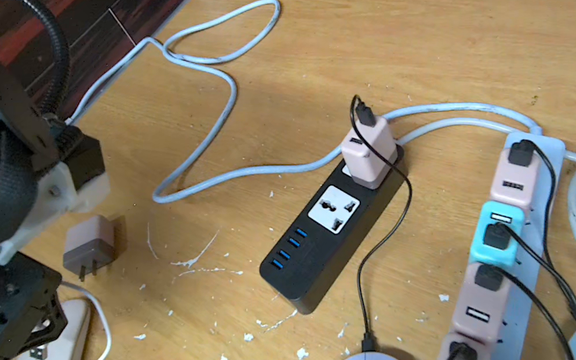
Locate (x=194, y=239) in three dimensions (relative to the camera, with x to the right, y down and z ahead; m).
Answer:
(-0.091, 0.056, 0.404)

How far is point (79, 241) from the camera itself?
0.418 m

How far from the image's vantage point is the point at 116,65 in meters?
0.671

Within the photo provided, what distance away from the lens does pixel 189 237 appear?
16.02 inches

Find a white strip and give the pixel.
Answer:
[539,220]

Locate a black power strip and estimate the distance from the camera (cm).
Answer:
(305, 268), 31.0 cm

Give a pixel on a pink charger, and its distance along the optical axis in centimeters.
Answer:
[88,245], 41.0 centimeters

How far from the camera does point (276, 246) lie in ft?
1.079

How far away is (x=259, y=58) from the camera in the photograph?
0.535 meters

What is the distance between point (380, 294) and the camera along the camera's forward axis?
30.8 cm

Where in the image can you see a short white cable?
[108, 334]

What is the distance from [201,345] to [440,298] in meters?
0.201

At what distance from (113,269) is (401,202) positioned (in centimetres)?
29.7

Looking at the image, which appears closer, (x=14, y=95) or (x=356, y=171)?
(x=14, y=95)

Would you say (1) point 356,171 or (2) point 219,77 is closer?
(1) point 356,171

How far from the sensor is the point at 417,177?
0.353m

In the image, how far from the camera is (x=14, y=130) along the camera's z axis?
0.174m

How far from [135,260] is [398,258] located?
0.870ft

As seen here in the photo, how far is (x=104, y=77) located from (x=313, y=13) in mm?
359

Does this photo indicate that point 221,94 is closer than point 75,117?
Yes

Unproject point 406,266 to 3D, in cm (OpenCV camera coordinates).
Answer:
(9.9, 6.7, 31.3)
